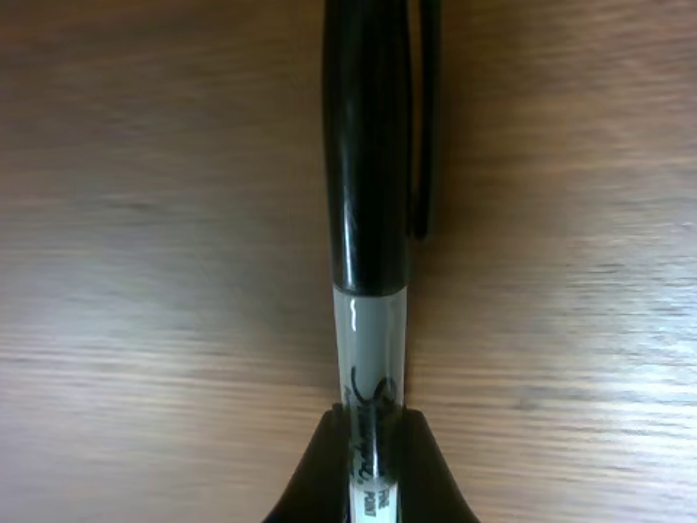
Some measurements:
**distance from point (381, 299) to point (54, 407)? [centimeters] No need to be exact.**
~11 cm

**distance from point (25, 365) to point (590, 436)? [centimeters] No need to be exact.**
~14 cm

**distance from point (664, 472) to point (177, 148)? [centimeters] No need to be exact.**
~12 cm

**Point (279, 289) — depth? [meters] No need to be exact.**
~0.10 m

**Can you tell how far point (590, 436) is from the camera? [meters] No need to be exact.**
~0.09 m

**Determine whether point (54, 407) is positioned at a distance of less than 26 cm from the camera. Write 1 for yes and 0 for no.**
1

